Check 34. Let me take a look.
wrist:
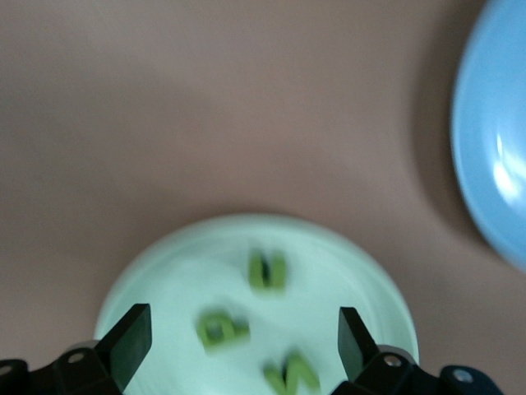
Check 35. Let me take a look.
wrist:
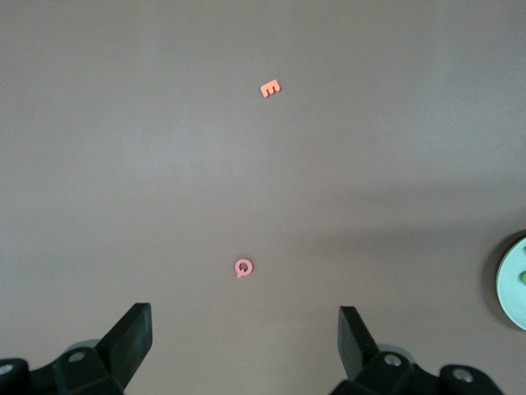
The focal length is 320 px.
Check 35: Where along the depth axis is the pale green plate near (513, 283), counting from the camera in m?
0.577 m
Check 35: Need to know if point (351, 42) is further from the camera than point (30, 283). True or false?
false
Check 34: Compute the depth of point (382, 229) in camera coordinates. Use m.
0.203 m
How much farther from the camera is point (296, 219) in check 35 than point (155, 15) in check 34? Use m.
0.423 m
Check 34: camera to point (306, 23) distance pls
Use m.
0.178 m
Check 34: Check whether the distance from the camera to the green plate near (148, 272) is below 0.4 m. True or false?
true
